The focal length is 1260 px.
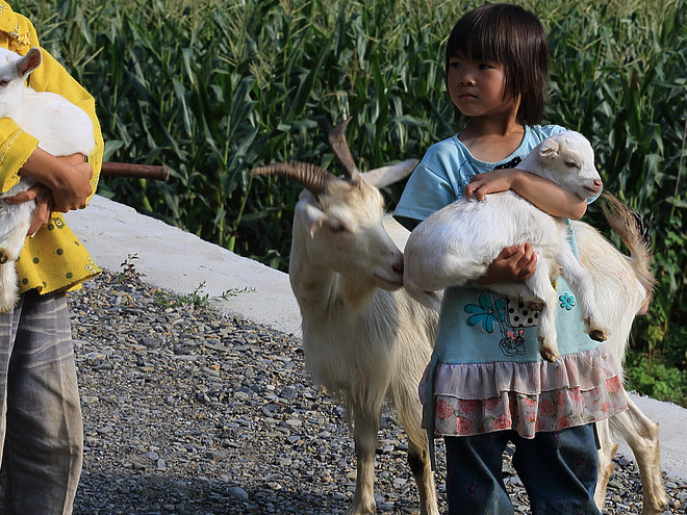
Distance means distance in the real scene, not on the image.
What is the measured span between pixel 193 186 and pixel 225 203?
265mm

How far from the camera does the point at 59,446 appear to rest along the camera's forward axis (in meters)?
3.07

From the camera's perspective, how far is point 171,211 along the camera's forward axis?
8684 millimetres

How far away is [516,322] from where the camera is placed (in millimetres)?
3669

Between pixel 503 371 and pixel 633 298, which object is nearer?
pixel 503 371

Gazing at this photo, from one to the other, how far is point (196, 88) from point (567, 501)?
546 centimetres

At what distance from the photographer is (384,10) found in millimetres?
9970

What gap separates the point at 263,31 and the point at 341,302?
5596 mm

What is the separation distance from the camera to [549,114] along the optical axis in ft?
29.2

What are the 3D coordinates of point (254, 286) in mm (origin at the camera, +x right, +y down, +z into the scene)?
(-479, 157, 6755)

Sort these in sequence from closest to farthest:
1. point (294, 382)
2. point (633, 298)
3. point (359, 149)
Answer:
point (633, 298) < point (294, 382) < point (359, 149)

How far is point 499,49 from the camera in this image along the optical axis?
11.7 ft

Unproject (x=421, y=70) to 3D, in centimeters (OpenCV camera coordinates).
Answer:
(56, -135, 909)

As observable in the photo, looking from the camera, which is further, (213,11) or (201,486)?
(213,11)

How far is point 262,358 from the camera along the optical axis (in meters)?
5.92

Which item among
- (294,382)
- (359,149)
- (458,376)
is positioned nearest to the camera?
(458,376)

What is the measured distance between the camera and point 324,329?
408 cm

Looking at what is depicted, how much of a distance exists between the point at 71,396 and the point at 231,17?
686cm

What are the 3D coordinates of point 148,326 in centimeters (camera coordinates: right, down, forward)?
(-97, 34, 623)

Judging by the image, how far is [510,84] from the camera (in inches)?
143

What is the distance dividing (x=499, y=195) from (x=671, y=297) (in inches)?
208

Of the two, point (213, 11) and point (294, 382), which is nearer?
point (294, 382)

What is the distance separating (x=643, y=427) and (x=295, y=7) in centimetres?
631
